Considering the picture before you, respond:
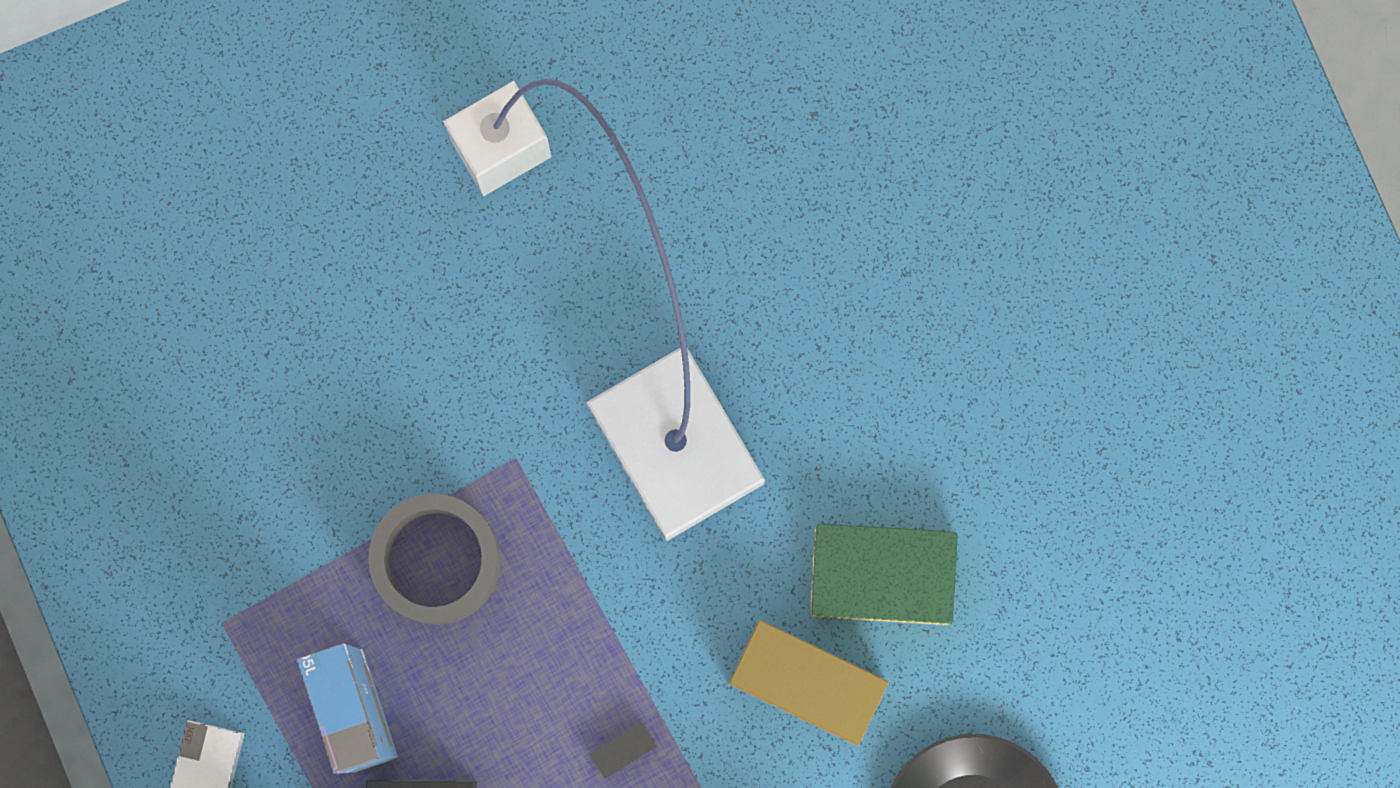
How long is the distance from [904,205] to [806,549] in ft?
0.938

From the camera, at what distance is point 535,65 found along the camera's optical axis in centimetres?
292.3

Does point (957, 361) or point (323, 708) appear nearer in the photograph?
point (323, 708)

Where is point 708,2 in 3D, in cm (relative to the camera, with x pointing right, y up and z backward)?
(0.7, 31.4, -292.9)

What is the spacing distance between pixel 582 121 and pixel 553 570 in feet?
1.180

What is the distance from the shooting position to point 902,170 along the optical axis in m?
2.916

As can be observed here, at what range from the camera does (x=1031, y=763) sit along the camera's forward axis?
9.350ft

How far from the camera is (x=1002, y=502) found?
2.890 metres

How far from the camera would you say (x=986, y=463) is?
2893mm

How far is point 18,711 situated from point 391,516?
91.2 centimetres

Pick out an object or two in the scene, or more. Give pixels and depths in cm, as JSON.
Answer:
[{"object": "sponge", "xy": [884, 574], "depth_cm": 285.2}, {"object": "box", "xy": [347, 708], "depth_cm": 269.6}]

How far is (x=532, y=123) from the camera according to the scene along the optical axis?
2.818m

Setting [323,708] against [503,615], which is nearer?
[323,708]

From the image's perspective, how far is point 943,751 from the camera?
112.32 inches

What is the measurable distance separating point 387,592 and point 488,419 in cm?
16.6

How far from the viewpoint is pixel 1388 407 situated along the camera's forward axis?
9.511ft

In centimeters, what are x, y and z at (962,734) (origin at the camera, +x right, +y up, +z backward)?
(20.5, -26.6, -285.0)

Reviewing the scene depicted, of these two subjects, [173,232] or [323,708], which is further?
[173,232]
